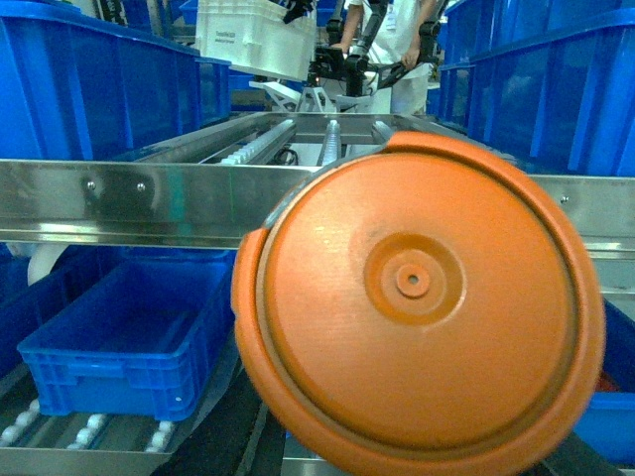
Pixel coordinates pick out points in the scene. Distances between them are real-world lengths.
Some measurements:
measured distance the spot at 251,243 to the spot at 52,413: 97 centimetres
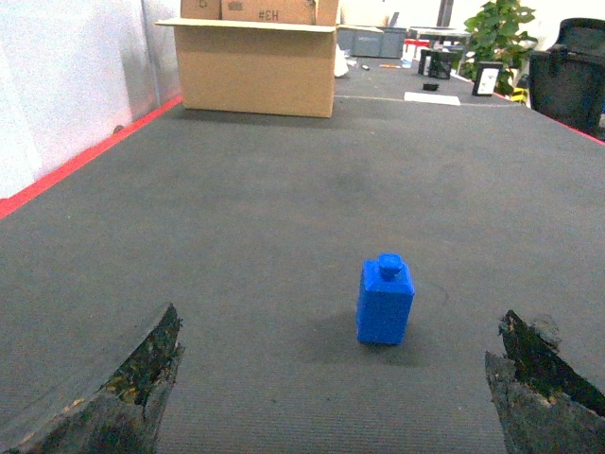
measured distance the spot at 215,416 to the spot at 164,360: 26 centimetres
